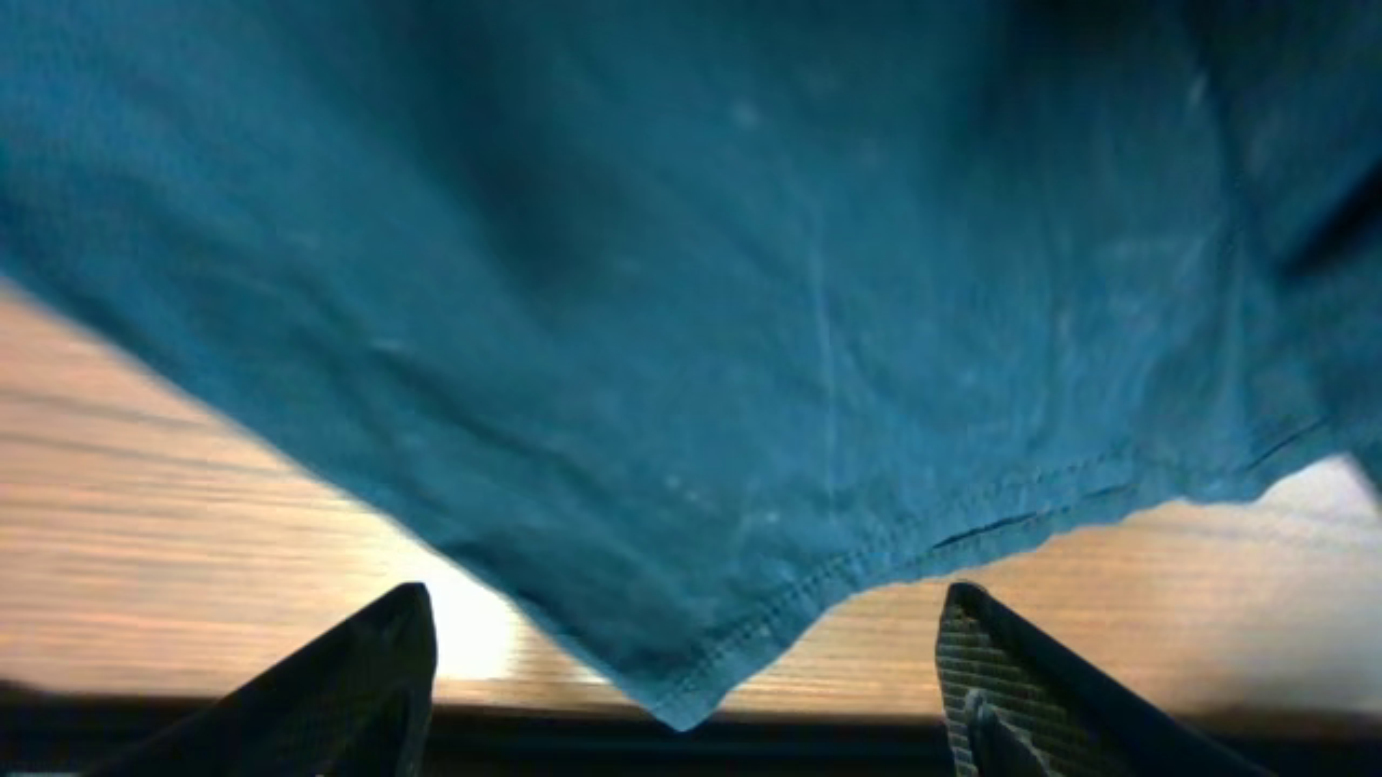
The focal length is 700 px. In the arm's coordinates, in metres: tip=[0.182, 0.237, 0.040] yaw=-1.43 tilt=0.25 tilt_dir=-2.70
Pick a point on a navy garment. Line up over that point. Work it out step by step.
Navy garment: pixel (756, 303)
Spot straight below the gripper: (664, 387)
Gap right in the image: about 0.017 m
Gap up in the image: about 0.019 m
Image right, in the arm's axes = (cos(yaw), sin(yaw)) = (cos(-1.43), sin(-1.43)) = (0.140, -0.990)
Image up, in the arm's axes = (-sin(yaw), cos(yaw)) = (0.990, 0.140)
Move = gap right * image right + gap up * image up = 0.017 * (0.140, -0.990) + 0.019 * (0.990, 0.140) = (0.021, -0.014) m
Goal = tip + move = (0.182, 0.237) + (0.021, -0.014) = (0.203, 0.223) m
Distance to move = sqrt(0.021^2 + (-0.014)^2) = 0.025 m
Already lined up (within 0.02 m)? 0.025 >= 0.02, so no
